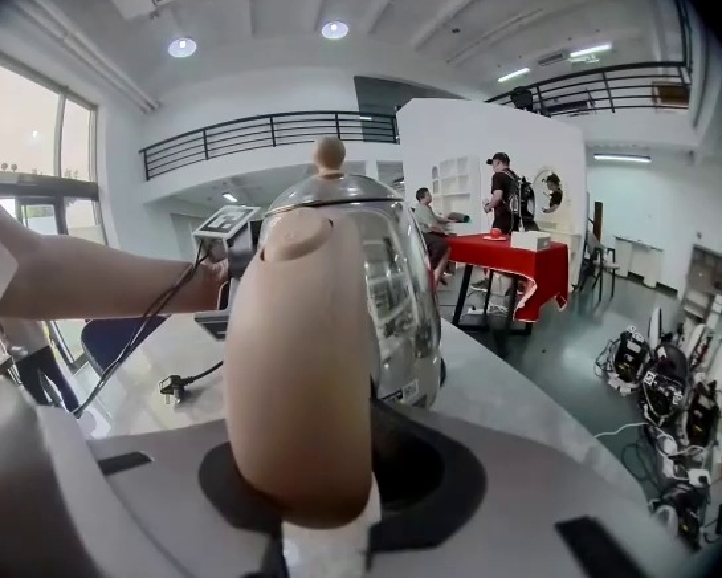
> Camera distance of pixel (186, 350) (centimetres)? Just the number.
29.7
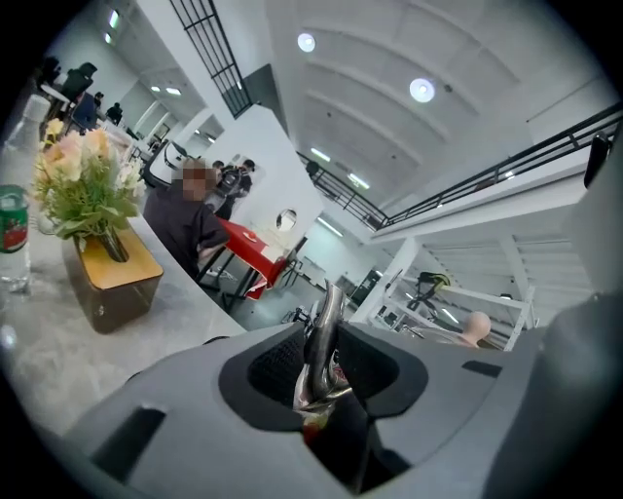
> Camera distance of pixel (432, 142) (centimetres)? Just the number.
273.5
